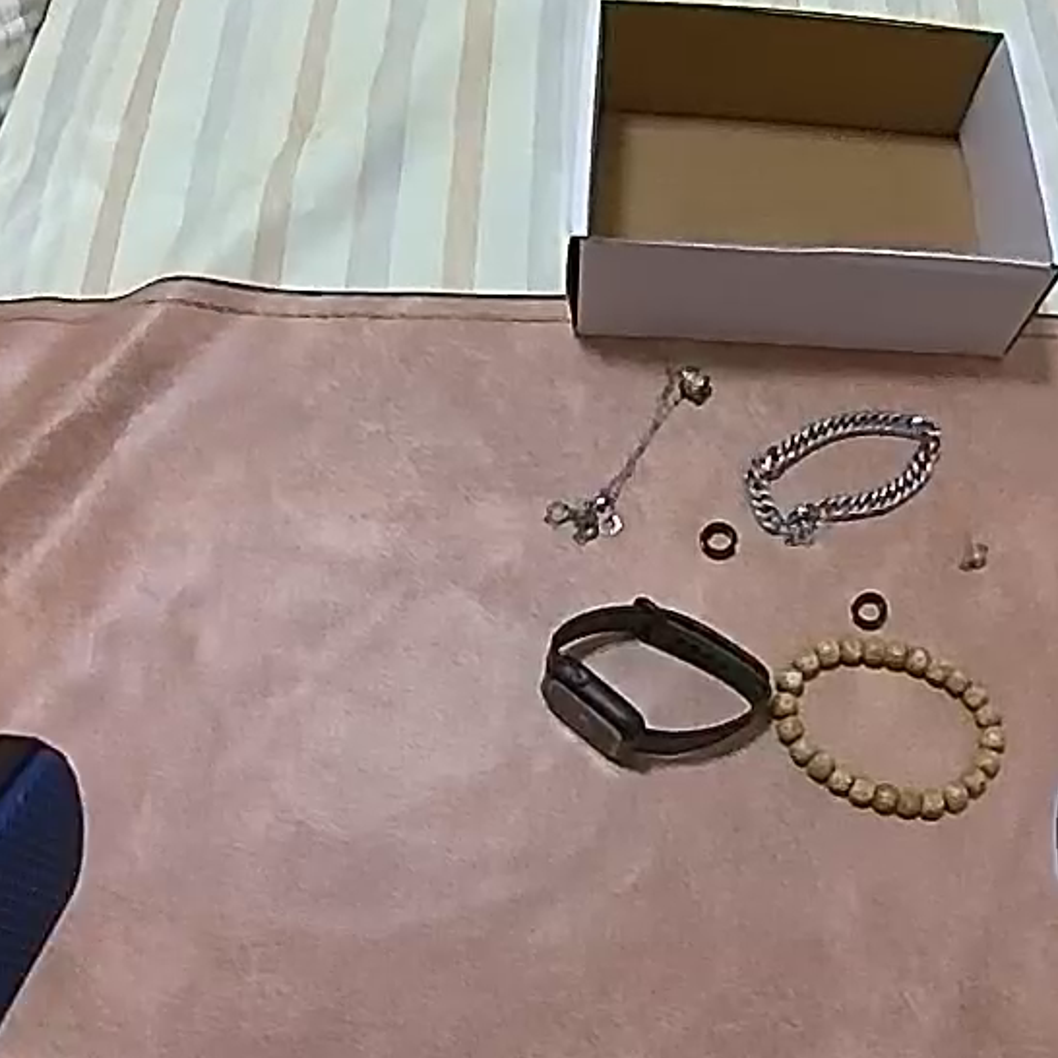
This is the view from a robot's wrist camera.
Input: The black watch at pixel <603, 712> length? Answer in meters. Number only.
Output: 0.077
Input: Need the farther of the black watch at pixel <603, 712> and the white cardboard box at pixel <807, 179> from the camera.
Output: white cardboard box
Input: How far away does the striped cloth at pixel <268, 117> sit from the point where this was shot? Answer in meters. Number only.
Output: 0.512
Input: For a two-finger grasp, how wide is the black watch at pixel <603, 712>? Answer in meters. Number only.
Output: 0.055
